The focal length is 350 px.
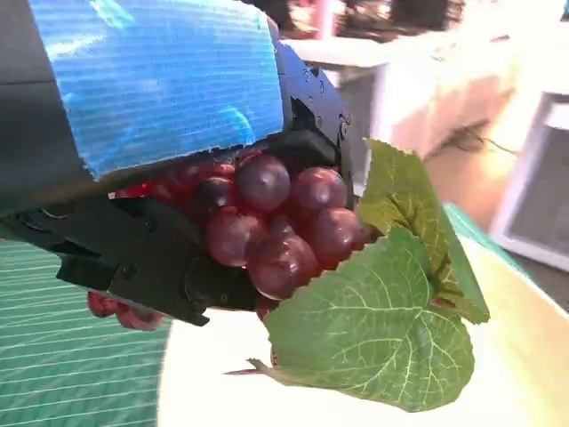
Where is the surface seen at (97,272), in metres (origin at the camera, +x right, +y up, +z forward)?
(-0.042, -0.013, 0.078)

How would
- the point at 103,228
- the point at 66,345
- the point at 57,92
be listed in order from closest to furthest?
the point at 57,92 < the point at 103,228 < the point at 66,345

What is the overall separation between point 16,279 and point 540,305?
46.7 cm

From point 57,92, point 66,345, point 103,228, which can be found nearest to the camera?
point 57,92

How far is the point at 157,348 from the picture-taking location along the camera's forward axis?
0.908ft

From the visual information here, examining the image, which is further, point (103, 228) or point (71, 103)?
point (103, 228)

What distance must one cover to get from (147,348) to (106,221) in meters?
0.24

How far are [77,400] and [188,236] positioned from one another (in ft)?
0.75

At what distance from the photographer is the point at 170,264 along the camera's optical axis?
0.285 feet

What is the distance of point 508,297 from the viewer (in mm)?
262

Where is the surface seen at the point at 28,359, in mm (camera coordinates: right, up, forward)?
(-199, -112, 269)

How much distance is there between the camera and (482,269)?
27.2 cm

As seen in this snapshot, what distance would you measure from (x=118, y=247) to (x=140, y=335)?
24.5 cm

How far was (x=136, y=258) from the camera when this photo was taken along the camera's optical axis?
8.0 cm

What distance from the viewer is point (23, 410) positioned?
235 millimetres

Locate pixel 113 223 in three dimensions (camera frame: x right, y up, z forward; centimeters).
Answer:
(-3.7, -0.2, 7.5)

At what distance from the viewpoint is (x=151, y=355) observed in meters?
0.27

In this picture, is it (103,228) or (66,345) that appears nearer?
(103,228)

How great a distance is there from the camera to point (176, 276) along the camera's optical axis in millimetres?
89

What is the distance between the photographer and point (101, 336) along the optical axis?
0.943 feet

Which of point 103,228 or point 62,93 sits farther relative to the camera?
point 103,228
